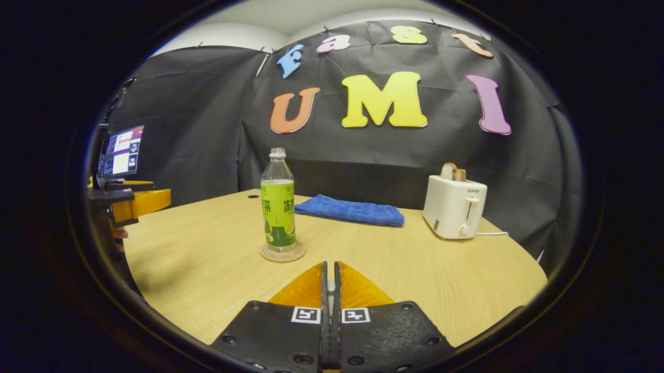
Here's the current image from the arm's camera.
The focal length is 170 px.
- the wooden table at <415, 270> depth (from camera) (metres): 0.236
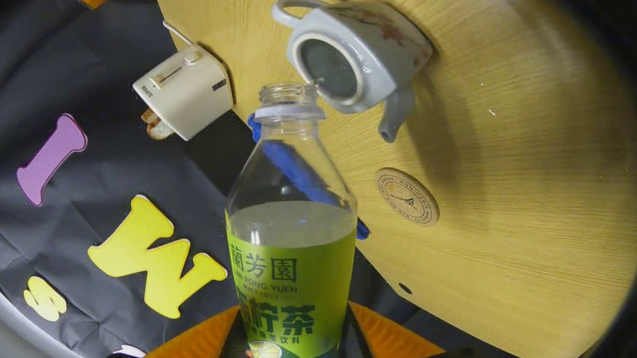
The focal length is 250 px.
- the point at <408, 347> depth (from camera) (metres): 0.077
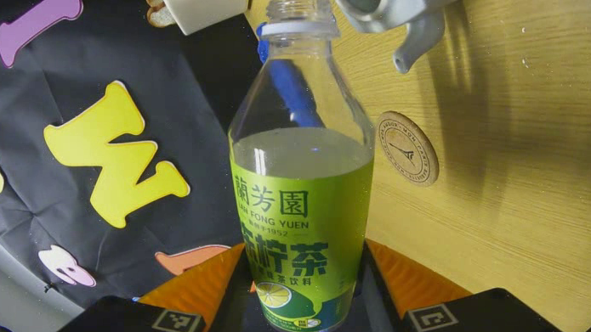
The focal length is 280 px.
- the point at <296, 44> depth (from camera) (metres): 0.091
